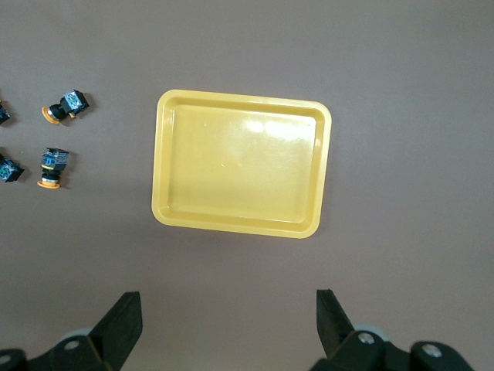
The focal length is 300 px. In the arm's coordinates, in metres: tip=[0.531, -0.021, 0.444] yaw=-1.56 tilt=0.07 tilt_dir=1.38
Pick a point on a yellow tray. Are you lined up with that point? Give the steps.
Yellow tray: pixel (240, 169)
Where the gripper would land: (256, 193)
Error right in the image ≈ -0.030 m
Error up in the image ≈ 0.048 m
Image right, in the arm's axes = (cos(yaw), sin(yaw)) = (cos(-1.56), sin(-1.56)) = (0.011, -1.000)
Image up, in the arm's axes = (-sin(yaw), cos(yaw)) = (1.000, 0.011)
Move = error right × image right + error up × image up = -0.030 × (0.011, -1.000) + 0.048 × (1.000, 0.011) = (0.048, 0.031) m
Target = tip + move = (0.531, -0.021) + (0.048, 0.031) = (0.579, 0.010) m
Distance to move = √(0.048² + 0.031²) = 0.057 m
Lined up (within 0.02 m)? 0.057 ≥ 0.02, so no
